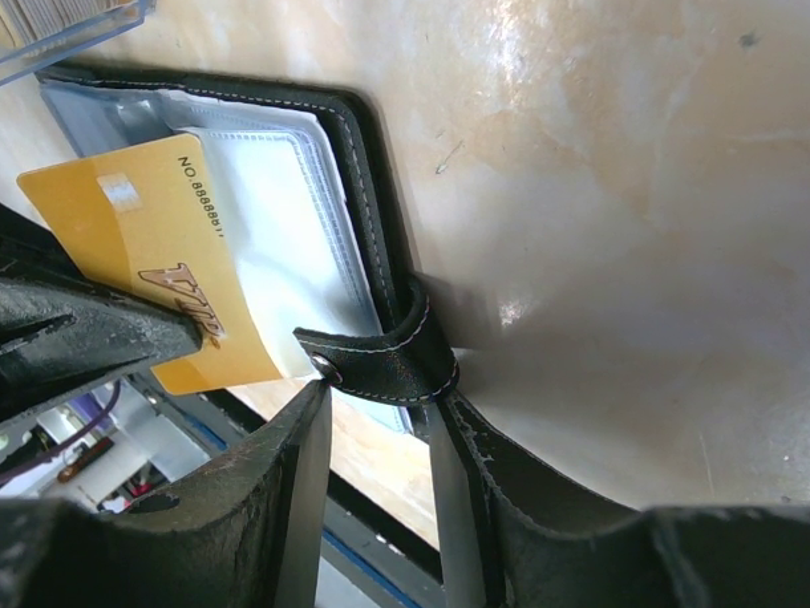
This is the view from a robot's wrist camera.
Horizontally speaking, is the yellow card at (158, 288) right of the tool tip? nope
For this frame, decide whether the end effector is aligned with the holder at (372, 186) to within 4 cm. nope
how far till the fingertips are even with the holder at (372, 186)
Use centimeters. Approx. 0.9 cm.
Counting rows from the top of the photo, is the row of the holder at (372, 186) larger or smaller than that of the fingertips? The row number is smaller for the holder at (372, 186).
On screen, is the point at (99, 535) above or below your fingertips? In the picture, the point at (99, 535) is below the fingertips.
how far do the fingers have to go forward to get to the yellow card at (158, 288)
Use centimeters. The yellow card at (158, 288) is 3.5 cm ahead.
